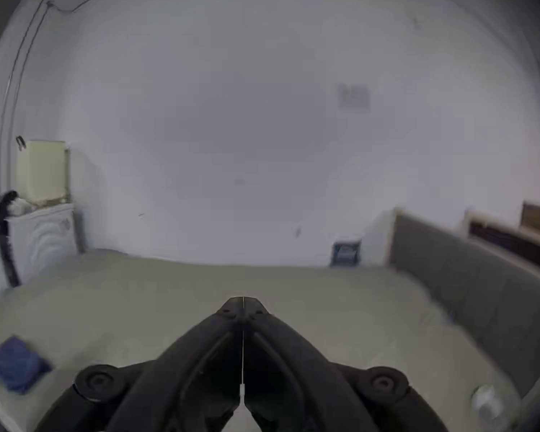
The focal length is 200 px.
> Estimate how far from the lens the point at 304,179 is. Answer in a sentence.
The distance from the camera to the point at 304,179 comes out to 111.6 cm.
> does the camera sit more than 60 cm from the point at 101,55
yes
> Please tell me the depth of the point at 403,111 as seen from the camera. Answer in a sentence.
The z-distance from the camera to the point at 403,111 is 103.2 cm.
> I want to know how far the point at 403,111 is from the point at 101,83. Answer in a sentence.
Between the point at 403,111 and the point at 101,83, the distance is 213.6 cm.
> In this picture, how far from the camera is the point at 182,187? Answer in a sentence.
From where the picture was taken, the point at 182,187 is about 111.1 cm away.
